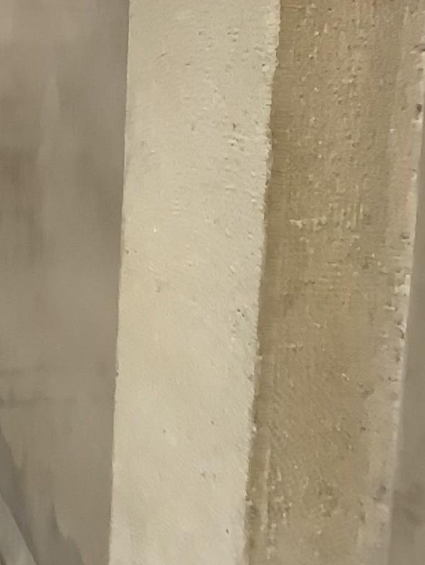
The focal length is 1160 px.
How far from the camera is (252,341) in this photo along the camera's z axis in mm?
1243

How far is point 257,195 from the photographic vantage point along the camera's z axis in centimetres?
122

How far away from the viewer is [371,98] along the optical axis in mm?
1234

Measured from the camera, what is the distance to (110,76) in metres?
2.36

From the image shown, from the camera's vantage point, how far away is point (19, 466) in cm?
339

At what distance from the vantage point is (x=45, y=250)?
117 inches

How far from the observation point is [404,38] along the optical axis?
48.5 inches

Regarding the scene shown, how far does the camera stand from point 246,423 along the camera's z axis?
1268mm

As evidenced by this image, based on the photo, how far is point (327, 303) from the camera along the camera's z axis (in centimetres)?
125
